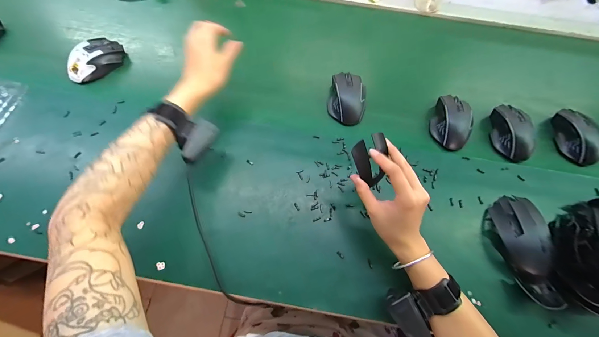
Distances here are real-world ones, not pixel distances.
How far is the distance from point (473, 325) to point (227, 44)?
0.547 meters

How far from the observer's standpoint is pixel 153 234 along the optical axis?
0.417m

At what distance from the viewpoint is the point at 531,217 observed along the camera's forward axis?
16.09 inches

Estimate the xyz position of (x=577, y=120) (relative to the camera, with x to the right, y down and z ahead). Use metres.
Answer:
(0.535, -0.092, 0.505)

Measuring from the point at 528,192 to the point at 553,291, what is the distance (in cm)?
17.1

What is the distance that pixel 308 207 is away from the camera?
440mm

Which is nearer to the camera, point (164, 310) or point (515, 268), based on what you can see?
point (515, 268)

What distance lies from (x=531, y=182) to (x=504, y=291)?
210 mm

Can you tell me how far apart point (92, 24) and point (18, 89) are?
214 mm

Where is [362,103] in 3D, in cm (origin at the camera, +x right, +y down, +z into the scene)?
(12.2, -12.7, 51.4)

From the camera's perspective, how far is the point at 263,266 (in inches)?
16.31

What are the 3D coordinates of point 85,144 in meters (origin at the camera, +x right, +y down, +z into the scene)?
(-0.385, -0.043, 0.472)

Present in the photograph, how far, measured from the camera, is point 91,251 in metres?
0.249

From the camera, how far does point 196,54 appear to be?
41.7 cm

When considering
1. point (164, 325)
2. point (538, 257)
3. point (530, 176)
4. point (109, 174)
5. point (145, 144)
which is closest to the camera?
point (109, 174)

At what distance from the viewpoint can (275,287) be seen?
40.5cm

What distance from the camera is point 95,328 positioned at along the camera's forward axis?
7.77 inches

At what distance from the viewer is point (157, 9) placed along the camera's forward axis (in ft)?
2.168

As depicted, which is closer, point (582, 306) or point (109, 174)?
point (109, 174)

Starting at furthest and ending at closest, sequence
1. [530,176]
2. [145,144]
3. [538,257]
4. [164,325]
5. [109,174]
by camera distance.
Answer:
1. [164,325]
2. [530,176]
3. [538,257]
4. [145,144]
5. [109,174]

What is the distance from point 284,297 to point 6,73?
70.8cm

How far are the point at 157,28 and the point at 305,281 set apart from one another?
0.658 meters

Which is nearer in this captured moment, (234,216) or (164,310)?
(234,216)
